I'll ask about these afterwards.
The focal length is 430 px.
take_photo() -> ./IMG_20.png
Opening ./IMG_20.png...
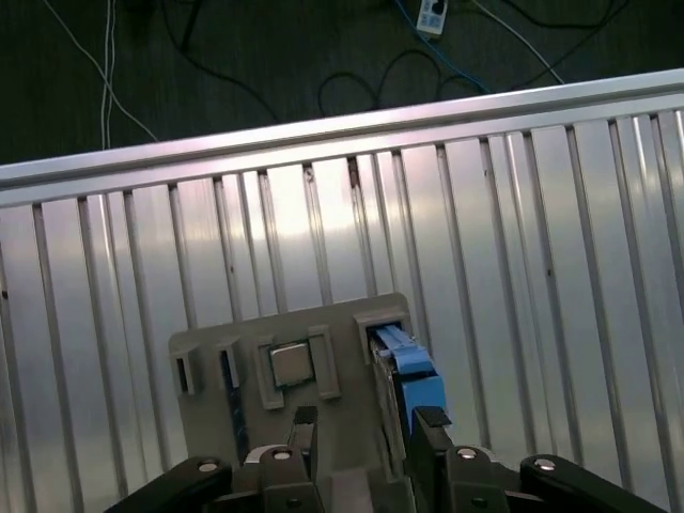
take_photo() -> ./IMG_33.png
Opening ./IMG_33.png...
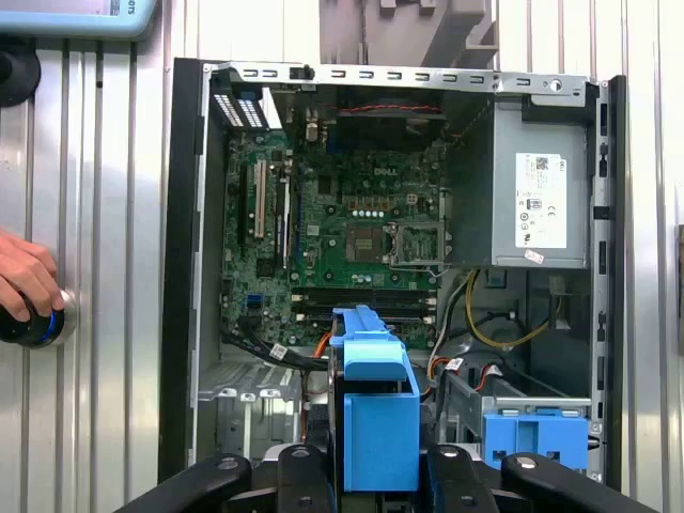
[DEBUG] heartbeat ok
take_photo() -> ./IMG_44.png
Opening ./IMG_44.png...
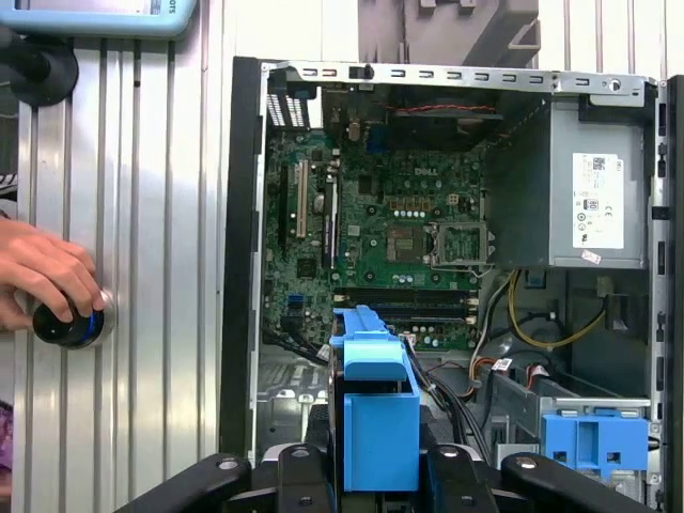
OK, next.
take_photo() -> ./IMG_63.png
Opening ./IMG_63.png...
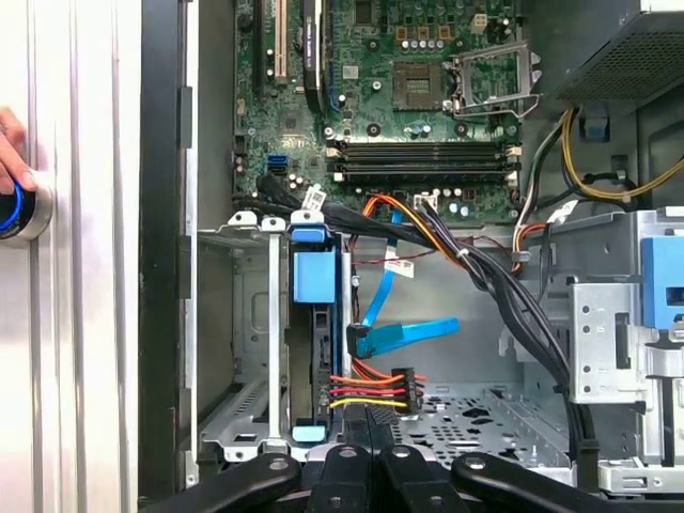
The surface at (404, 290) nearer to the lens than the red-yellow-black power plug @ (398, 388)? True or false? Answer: false
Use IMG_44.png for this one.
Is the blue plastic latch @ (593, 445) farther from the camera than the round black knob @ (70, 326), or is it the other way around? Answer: the round black knob
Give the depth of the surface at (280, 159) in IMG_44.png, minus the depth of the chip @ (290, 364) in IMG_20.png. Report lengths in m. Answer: 0.130 m
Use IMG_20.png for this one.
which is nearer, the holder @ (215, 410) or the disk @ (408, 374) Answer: the disk
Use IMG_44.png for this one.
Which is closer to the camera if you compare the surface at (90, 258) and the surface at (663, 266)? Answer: the surface at (663, 266)
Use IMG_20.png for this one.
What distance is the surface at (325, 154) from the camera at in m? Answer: approximately 0.375 m
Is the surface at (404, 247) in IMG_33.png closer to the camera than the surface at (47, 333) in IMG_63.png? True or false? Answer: false
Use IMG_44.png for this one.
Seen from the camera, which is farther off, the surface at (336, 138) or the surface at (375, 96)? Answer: the surface at (336, 138)
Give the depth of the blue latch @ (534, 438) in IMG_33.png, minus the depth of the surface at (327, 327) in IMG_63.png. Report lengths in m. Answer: 0.105 m
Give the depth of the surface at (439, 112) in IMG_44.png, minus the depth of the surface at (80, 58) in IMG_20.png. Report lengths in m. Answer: -0.871 m
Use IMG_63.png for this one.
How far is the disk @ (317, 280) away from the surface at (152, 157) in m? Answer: approximately 0.102 m
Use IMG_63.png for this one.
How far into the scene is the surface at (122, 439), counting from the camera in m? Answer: approximately 0.382 m
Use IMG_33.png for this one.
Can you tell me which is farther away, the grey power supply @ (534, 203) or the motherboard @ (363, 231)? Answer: the motherboard
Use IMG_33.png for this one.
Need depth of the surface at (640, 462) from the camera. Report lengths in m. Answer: approximately 0.504 m
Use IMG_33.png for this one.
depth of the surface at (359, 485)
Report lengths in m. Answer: approximately 0.112 m
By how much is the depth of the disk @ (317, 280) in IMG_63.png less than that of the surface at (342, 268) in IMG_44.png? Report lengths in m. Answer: 0.259 m
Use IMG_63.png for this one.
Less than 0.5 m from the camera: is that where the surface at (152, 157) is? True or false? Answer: true
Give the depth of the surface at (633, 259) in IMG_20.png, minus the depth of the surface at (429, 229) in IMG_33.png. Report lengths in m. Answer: -0.104 m
